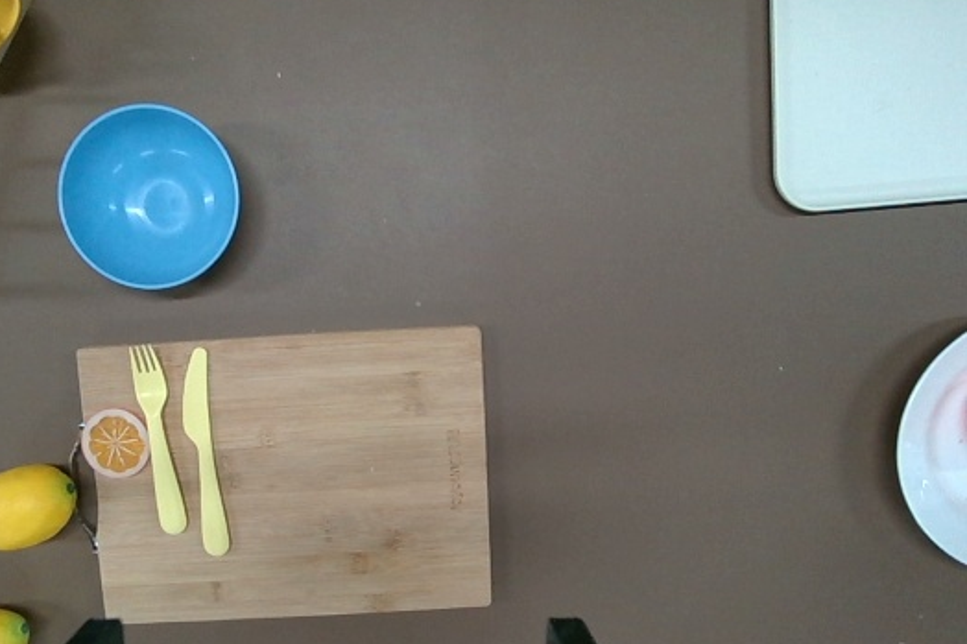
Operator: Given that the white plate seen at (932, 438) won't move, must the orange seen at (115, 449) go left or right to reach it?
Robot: right
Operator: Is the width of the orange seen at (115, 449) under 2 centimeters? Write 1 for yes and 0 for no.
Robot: 0
